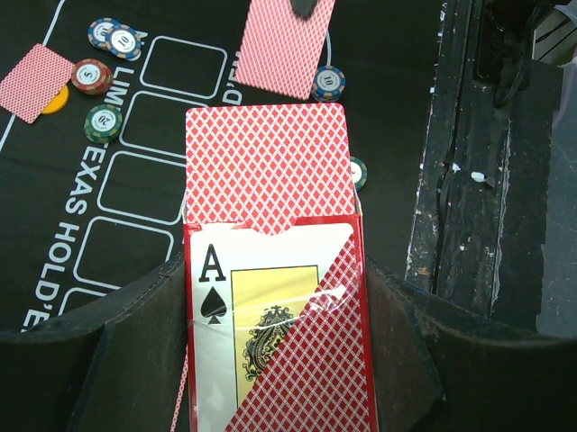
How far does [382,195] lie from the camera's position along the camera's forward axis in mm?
408

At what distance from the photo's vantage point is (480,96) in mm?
446

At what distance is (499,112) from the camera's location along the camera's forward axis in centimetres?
44.2

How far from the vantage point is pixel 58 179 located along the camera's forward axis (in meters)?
0.391

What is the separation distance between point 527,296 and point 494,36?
33.2 cm

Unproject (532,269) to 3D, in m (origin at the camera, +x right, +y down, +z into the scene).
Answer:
(0.287, 0.058, 0.400)

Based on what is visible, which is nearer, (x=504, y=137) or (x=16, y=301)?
(x=16, y=301)

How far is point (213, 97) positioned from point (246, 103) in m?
0.040

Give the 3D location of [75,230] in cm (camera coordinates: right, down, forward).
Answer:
(-22.4, 1.3, 38.0)

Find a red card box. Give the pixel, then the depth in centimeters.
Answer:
(270, 351), 11.9 centimeters

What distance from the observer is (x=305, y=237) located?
127 millimetres

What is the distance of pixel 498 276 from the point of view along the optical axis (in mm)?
395

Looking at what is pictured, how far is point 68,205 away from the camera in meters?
0.386

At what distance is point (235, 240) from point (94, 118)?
35.0 cm

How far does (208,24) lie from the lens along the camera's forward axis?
44.3 centimetres

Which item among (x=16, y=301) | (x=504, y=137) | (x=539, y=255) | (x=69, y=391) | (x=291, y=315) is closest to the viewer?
(x=69, y=391)

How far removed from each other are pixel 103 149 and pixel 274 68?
23.5 centimetres

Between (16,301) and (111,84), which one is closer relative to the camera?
(16,301)
